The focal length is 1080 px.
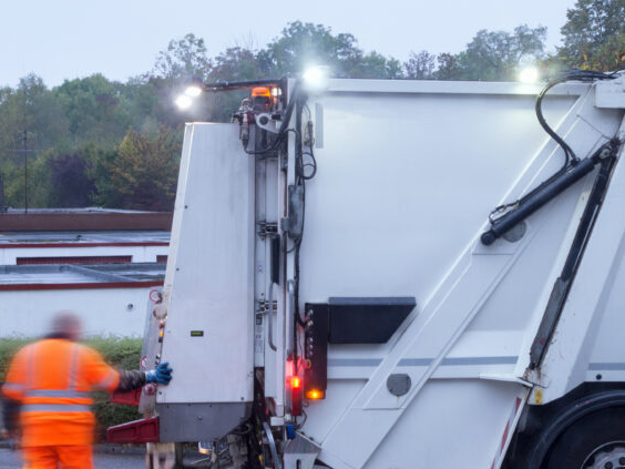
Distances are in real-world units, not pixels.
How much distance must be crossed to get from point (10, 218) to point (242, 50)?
35839 millimetres

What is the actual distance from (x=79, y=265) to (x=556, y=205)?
66.1 feet

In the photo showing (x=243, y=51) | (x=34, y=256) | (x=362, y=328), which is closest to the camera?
(x=362, y=328)

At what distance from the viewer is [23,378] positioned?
7.08 meters

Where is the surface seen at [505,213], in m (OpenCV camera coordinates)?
(1.22, -0.13, 6.72)

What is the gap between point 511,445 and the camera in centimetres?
690

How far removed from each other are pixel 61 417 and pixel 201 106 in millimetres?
2255

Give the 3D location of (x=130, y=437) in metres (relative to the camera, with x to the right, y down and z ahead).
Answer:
(-1.16, 1.30, 6.96)

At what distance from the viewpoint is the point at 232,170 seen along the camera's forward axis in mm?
6878

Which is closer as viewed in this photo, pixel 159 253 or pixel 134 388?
pixel 134 388

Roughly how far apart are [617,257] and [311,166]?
200cm

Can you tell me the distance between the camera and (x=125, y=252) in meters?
30.3

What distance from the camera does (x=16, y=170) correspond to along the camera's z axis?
75030 mm

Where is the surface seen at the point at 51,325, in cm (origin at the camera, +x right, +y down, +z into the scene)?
(-173, 60, 728)

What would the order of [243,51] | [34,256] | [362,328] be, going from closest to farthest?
1. [362,328]
2. [34,256]
3. [243,51]

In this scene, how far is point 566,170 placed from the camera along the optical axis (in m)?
6.76

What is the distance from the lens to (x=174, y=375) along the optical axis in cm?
682

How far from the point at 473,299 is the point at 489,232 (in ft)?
1.42

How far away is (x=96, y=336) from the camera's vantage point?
50.6ft

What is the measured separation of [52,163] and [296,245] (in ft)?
206

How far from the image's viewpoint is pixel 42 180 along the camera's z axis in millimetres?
68226

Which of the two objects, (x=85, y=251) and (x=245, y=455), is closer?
(x=245, y=455)

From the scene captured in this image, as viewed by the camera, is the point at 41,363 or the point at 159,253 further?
the point at 159,253
